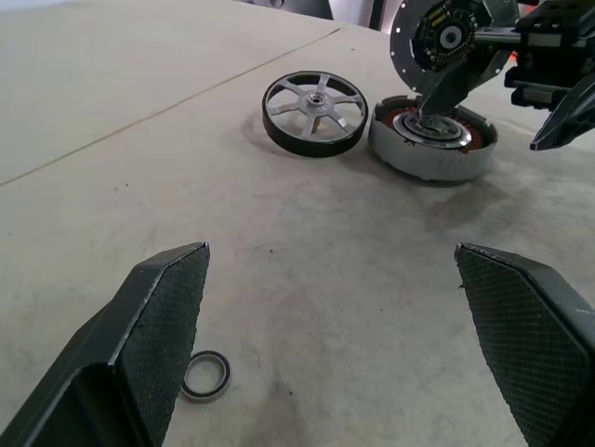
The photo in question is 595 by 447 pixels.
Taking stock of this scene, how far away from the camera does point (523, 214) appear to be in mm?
222

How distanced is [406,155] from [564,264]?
0.109 m

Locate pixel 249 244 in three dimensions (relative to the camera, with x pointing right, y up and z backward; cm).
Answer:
(-2.4, -1.0, -18.9)

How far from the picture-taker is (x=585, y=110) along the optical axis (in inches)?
6.83

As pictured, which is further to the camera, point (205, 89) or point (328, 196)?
point (205, 89)

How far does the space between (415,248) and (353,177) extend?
7.0 cm

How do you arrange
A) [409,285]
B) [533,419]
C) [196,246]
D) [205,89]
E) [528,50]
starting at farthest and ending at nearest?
[205,89] → [528,50] → [409,285] → [196,246] → [533,419]

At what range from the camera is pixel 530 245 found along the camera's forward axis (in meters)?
0.202

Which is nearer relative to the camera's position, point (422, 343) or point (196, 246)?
point (196, 246)

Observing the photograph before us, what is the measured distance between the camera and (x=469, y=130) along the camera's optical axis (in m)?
0.260

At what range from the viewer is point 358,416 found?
0.415 feet

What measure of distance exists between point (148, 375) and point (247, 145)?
0.718 ft

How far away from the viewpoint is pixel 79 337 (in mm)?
60

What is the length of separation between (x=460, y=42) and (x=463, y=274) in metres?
0.197

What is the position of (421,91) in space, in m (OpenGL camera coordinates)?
(0.088, 0.094, -0.255)

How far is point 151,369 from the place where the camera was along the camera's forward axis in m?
0.066

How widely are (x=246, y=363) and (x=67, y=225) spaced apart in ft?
0.418

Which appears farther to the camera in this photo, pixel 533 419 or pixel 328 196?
pixel 328 196

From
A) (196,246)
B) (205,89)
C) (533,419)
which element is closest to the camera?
(533,419)

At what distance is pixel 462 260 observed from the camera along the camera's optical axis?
0.099 m

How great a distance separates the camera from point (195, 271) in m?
0.093

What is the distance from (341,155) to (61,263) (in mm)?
184

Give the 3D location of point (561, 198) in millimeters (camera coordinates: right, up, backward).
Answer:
(174, 18, -238)
